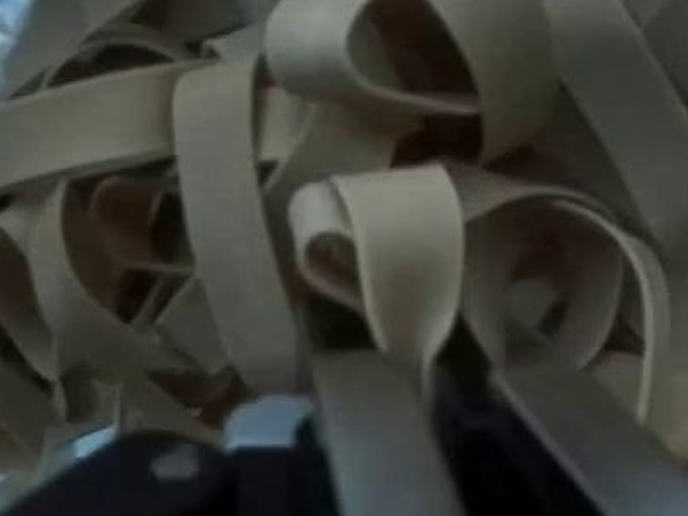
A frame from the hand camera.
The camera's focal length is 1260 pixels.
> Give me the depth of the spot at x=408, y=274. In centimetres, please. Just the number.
15.3
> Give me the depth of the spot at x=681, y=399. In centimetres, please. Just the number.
20.5
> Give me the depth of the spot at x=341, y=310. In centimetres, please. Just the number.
16.0
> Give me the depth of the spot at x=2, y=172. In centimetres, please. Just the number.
20.5
